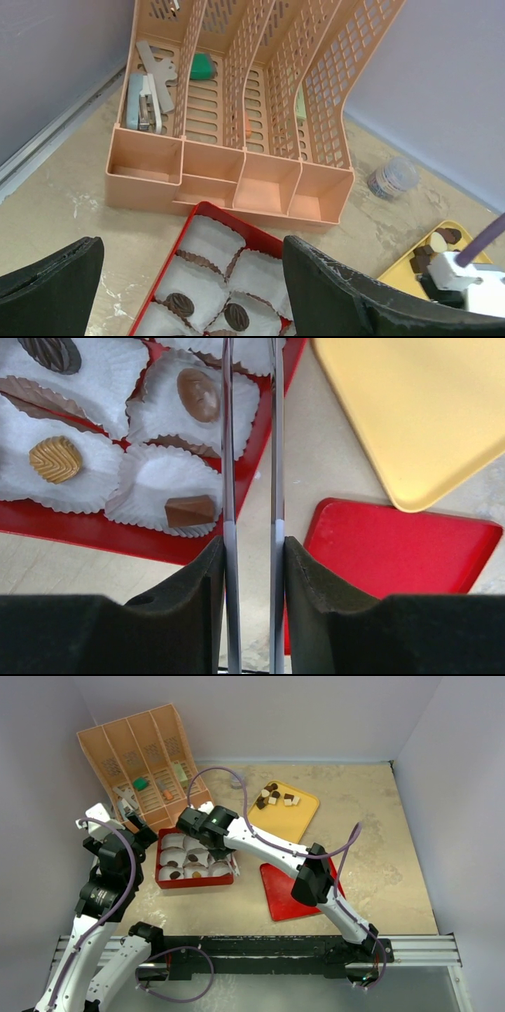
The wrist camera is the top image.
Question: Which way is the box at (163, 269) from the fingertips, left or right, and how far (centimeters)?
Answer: Best guess: 4.2 centimeters to the left.

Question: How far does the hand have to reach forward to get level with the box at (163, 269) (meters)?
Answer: 0.101 meters or so.

